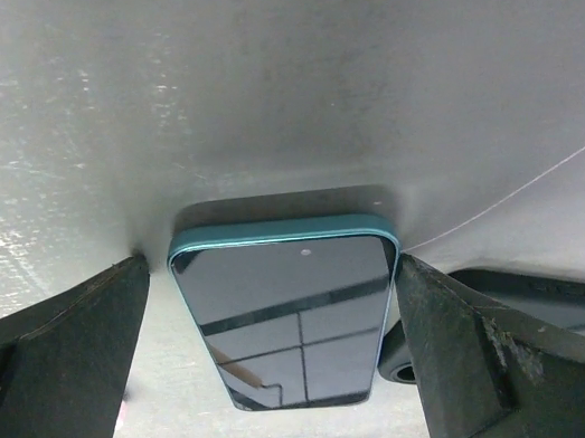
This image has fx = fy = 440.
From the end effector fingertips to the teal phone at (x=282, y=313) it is 2.4cm.
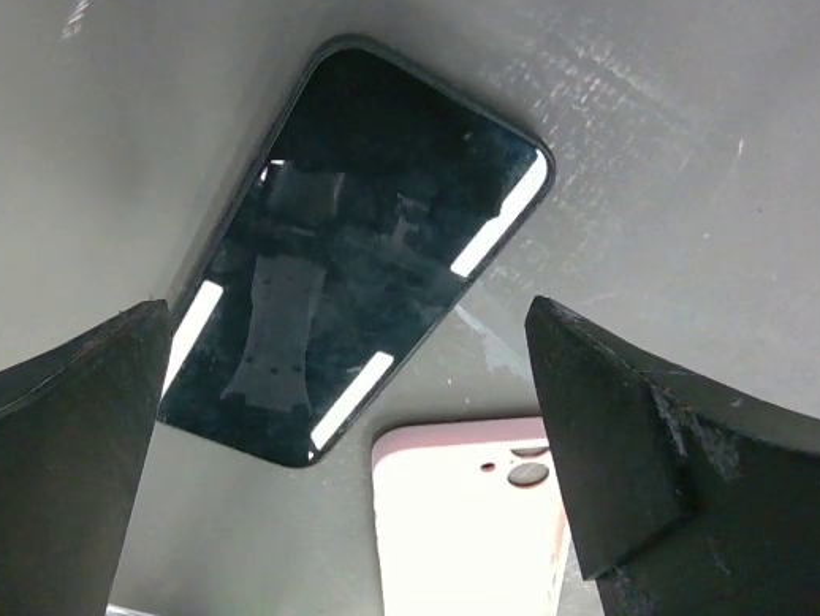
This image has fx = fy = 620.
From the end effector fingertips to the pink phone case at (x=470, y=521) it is 15.3cm.
